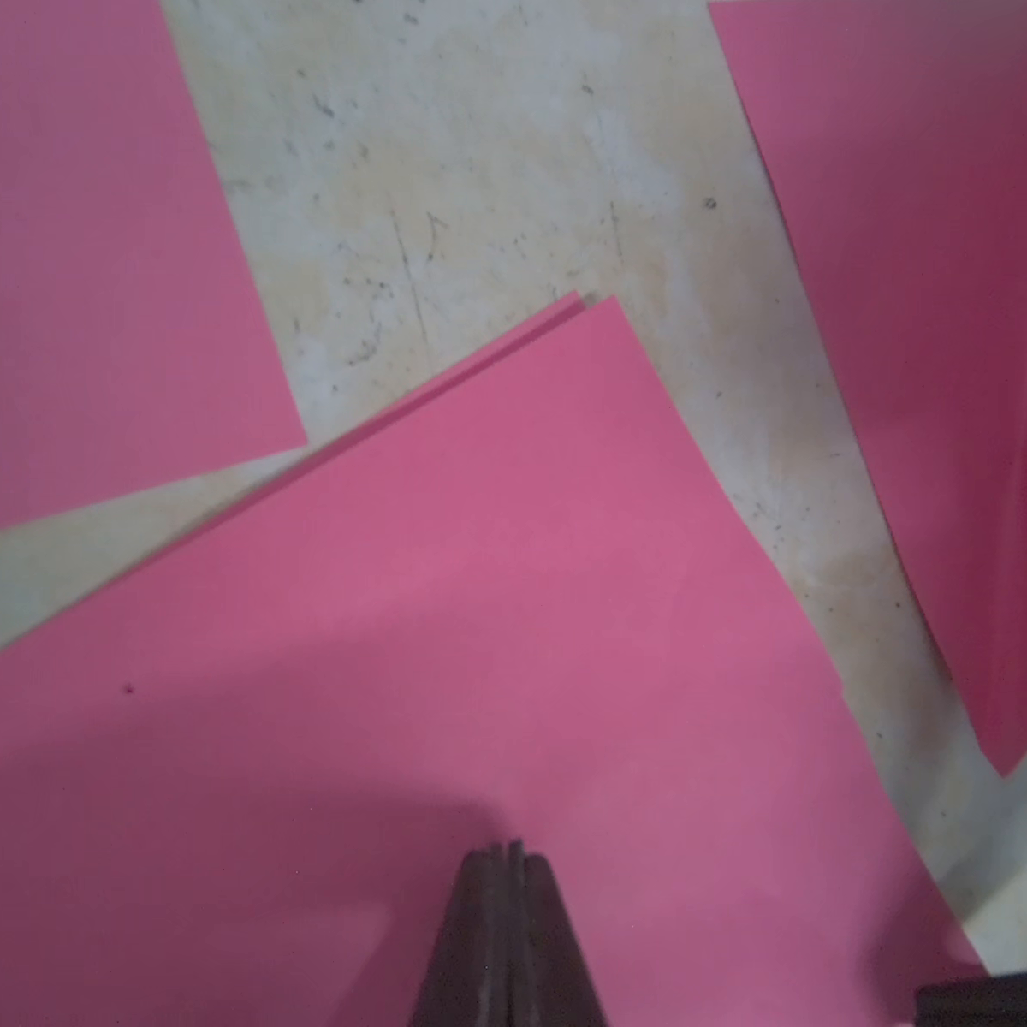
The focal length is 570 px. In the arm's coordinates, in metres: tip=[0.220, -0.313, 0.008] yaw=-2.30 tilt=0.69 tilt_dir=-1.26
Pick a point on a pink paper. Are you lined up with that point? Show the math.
Pink paper: pixel (487, 636)
Going straight down, the gripper lands at: (481, 859)
Error right in the image ≈ 0.000 m
Error up in the image ≈ 0.035 m
Image right, in the arm's axes = (cos(yaw), sin(yaw)) = (cos(-2.30), sin(-2.30)) = (-0.666, -0.746)
Image up, in the arm's axes = (-sin(yaw), cos(yaw)) = (0.746, -0.666)
Move = error right × image right + error up × image up = 0.000 × (-0.666, -0.746) + 0.035 × (0.746, -0.666) = (0.026, -0.023) m
New position = tip + move = (0.220, -0.313) + (0.026, -0.023) = (0.246, -0.336) m
Length of the move = √(0.026² + (-0.023)²) = 0.035 m
Lined up (within 0.02 m)? 0.035 ≥ 0.02, so no
